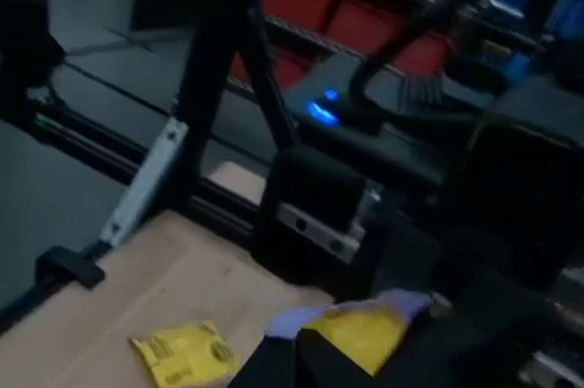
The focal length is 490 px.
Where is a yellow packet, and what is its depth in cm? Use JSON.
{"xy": [191, 361], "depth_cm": 41.5}
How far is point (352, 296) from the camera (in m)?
0.203
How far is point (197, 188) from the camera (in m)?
0.614
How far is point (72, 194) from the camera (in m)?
2.085
